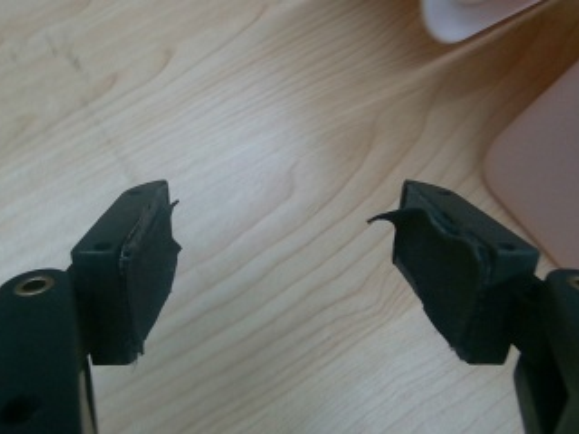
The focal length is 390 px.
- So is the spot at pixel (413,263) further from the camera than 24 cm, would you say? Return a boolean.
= false
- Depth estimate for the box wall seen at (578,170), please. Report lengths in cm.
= 16.0
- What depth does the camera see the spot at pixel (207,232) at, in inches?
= 7.3
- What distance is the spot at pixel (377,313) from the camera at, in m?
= 0.180
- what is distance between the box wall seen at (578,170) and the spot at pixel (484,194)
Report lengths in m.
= 0.049
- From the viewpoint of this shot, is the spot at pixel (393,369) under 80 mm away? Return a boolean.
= false
